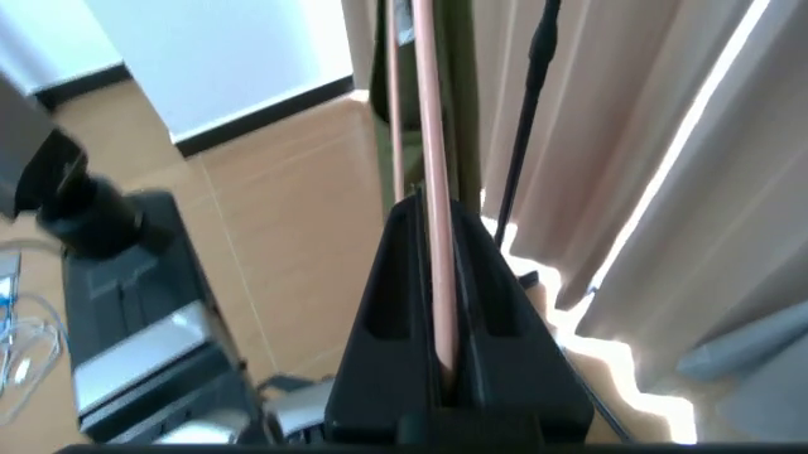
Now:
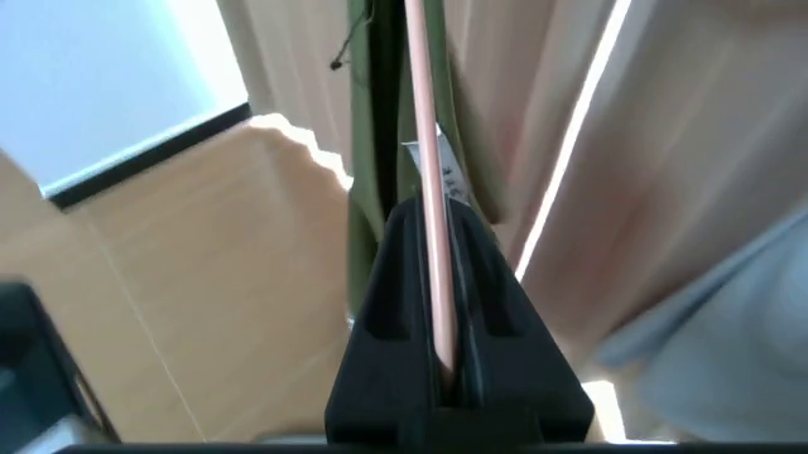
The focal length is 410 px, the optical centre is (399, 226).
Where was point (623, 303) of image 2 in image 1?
[717, 312]
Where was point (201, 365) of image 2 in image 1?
[282, 309]
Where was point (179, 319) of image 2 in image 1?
[268, 266]
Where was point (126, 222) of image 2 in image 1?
[234, 174]
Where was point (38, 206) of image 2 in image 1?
[167, 149]
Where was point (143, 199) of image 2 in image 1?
[250, 156]
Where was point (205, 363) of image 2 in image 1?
[285, 308]
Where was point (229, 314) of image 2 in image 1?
[311, 268]
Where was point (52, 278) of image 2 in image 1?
hidden
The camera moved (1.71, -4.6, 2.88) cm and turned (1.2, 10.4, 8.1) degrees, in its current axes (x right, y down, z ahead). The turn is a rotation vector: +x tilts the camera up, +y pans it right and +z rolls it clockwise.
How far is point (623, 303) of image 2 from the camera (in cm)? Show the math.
Match in image 1: (717, 312)
Lens distortion: small
Corrected for the turn = (717, 312) rotated by (-1.2, -10.4, -8.1) degrees = (621, 275)
Disparity in y = 275 - 303 = -28 px
Pixels from centre = 275 - 226 = 49 px
Depth = (focal length * move down - pixels from centre * move ahead) / disparity = (410 * (-4.6) - 49 * 2.88) / (-28) = (-1886 - 141.12) / (-28) = -2027.12 / (-28) = 72.4 cm
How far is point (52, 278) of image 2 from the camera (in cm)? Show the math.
Match in image 1: hidden, so can't triangulate
Estimated depth ~ 137.5 cm
